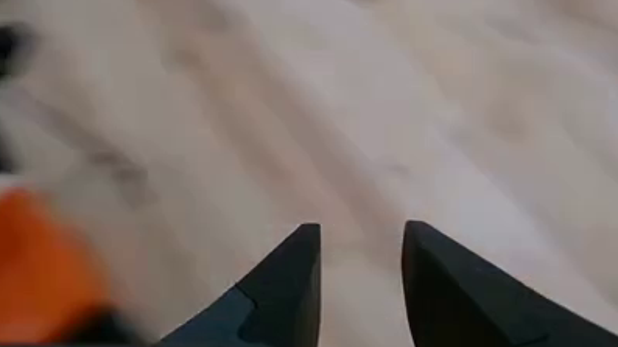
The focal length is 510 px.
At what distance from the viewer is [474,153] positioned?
1.345 ft

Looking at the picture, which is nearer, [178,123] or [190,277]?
[190,277]

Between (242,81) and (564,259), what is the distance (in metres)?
0.32

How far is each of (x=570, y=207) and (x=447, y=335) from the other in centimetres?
34.5

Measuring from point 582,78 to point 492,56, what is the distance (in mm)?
74

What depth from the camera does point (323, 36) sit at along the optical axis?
486 millimetres

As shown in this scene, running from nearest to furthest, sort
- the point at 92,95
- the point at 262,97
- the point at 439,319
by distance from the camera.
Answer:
the point at 439,319 < the point at 262,97 < the point at 92,95

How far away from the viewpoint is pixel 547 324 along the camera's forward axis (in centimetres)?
6.4

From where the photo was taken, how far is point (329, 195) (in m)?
0.43

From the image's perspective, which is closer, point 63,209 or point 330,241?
point 330,241

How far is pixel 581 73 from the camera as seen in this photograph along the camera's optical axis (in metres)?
0.41

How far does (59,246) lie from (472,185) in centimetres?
32.4

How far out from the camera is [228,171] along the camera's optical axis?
1.509 ft

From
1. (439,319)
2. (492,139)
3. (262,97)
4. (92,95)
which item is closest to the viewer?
(439,319)

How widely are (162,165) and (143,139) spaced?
3.9 centimetres

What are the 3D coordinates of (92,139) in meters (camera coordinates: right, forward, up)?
(-0.217, 0.511, 0.035)

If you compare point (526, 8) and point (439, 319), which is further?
point (526, 8)

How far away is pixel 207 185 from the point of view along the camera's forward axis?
46.0cm

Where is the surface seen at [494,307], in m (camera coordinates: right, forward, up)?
(0.025, 0.068, -0.018)

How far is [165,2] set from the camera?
554 millimetres

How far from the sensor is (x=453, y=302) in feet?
0.25

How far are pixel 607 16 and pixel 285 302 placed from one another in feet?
1.51

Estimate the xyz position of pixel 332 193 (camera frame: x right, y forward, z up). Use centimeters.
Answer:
(2.0, 42.8, -1.7)
